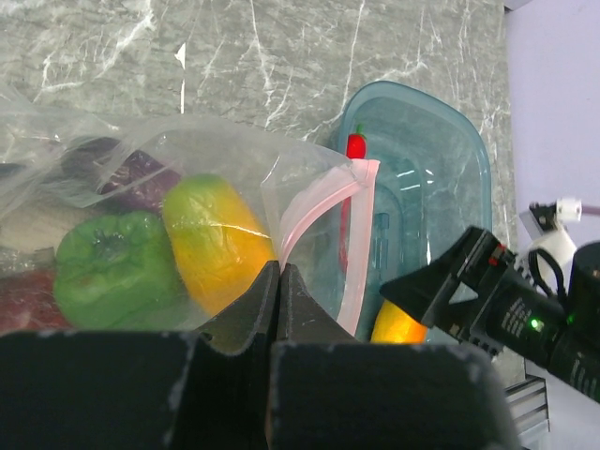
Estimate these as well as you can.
The 3D distance between pixel x=390, y=240 and pixel x=522, y=409 comes to 42.3 cm.
Pixel x=175, y=354 sits 3.3 cm from the camera.
Of pixel x=35, y=70 and pixel x=307, y=68, nearest the camera position is pixel x=35, y=70.
